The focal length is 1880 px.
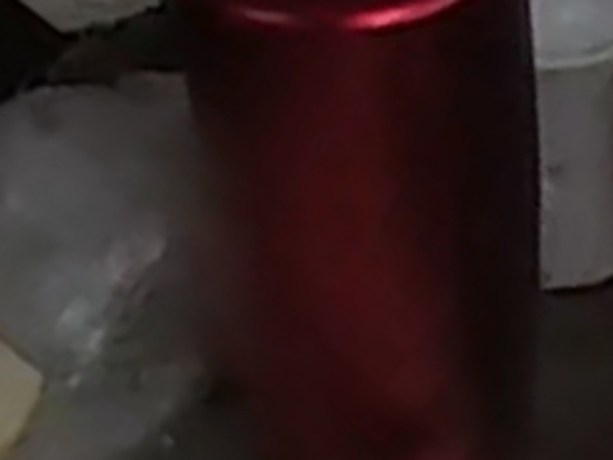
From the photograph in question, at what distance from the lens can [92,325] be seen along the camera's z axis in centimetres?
54.1

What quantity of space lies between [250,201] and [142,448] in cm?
8.5

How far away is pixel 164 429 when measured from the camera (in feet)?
1.792

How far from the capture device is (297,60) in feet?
1.429

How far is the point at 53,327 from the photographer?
53.8 cm

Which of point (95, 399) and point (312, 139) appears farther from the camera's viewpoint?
point (95, 399)

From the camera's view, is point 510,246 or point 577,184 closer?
point 510,246

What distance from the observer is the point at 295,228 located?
482 millimetres

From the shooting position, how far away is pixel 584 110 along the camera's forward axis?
1.812 feet

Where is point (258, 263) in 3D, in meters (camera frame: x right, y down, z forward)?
(-0.013, 0.009, 0.508)

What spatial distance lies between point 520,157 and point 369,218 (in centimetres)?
4.0

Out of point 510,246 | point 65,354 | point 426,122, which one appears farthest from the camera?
point 65,354

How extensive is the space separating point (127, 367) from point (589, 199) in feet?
0.488

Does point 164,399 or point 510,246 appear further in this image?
point 164,399

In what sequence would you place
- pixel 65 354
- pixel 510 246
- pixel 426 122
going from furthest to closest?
pixel 65 354 > pixel 510 246 > pixel 426 122

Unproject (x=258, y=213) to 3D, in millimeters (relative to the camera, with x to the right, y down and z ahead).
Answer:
(-12, -4, 494)

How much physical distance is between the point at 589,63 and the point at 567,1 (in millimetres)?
23

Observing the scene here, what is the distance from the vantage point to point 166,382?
1.789 ft

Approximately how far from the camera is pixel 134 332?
54.4 centimetres

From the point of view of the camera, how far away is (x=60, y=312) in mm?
533

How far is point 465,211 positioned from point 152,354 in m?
0.126

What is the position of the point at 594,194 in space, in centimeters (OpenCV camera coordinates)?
(8.9, -1.1, 57.5)

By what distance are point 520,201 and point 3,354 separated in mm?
165
